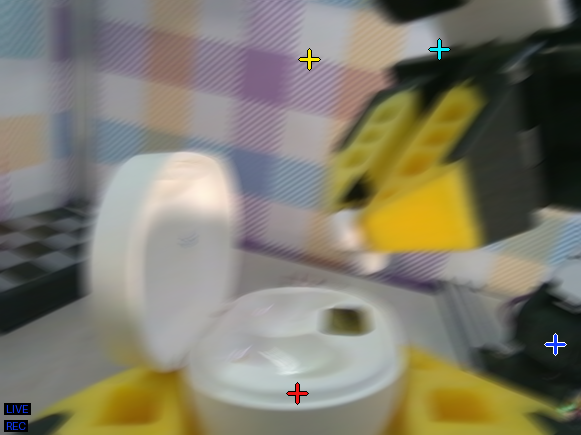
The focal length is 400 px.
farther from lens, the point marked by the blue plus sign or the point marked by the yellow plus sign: the point marked by the yellow plus sign
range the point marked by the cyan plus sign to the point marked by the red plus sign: 698mm
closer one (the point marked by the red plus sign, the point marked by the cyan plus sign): the point marked by the red plus sign
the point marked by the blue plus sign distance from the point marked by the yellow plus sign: 545mm
